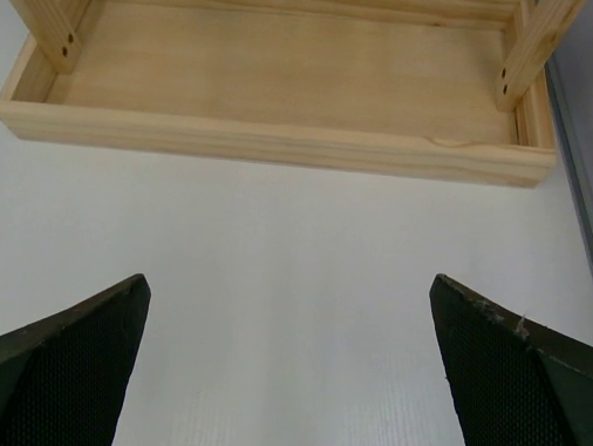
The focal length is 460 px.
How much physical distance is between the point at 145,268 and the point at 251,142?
16.2cm

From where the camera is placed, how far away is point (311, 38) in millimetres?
566

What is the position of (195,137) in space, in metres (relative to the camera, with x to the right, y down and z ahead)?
(-0.103, -0.087, 0.469)

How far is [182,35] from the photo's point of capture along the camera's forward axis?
570 millimetres

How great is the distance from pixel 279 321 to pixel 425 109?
28.9 centimetres

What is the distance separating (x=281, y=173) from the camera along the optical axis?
49.1cm

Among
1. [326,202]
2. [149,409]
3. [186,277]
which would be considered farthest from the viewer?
[326,202]

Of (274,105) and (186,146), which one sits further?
(274,105)

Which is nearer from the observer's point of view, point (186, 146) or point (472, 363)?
point (472, 363)

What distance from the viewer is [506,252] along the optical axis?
451 mm

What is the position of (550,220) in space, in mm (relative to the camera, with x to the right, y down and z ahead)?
(260, -3, 466)

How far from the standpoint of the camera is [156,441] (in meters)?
0.384

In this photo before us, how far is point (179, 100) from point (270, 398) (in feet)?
1.114

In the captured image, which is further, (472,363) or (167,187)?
(167,187)

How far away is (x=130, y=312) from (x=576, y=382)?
0.111 m

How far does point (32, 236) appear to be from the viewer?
463 millimetres

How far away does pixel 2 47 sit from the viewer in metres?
0.572

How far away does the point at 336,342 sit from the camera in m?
0.417

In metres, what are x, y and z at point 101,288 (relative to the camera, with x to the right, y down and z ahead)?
(-0.187, 0.062, 0.440)

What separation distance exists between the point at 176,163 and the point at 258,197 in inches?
3.93

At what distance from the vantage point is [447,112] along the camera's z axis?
0.518 m

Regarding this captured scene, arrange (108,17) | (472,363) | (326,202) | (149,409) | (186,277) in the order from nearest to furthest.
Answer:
(472,363), (149,409), (186,277), (326,202), (108,17)

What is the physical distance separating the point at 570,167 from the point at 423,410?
12.49 inches
